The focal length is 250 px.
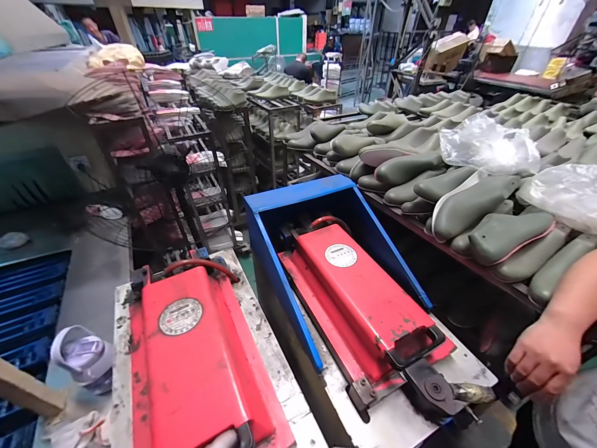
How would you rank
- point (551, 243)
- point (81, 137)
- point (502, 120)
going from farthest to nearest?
1. point (502, 120)
2. point (81, 137)
3. point (551, 243)

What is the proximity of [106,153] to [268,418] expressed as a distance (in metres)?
1.344

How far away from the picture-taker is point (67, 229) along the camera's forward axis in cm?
133.2

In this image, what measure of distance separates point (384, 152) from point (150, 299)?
870 millimetres

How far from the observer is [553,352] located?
45.2cm

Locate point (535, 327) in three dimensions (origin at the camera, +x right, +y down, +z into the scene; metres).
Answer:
(0.465, 0.202, 0.494)

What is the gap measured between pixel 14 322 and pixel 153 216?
776 millimetres

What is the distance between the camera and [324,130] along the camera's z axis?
1.178 metres

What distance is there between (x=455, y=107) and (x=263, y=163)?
1.543 meters

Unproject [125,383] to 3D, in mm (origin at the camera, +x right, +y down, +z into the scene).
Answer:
(-427, 393, 621)

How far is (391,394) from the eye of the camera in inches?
23.12

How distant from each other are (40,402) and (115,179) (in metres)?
1.138

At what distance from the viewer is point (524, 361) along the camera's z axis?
0.476 metres

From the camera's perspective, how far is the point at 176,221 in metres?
1.642

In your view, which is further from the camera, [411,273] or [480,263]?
[411,273]

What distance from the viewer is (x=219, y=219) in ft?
6.126

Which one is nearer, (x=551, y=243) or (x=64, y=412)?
(x=551, y=243)

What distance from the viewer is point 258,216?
79.4 centimetres

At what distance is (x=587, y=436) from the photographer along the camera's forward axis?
501 millimetres

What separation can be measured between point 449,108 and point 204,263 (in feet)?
5.701

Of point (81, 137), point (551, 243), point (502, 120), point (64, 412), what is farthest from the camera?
point (502, 120)

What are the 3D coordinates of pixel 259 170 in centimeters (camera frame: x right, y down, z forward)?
(-37.7, -51.9, 244.9)

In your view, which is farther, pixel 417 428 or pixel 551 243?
pixel 551 243
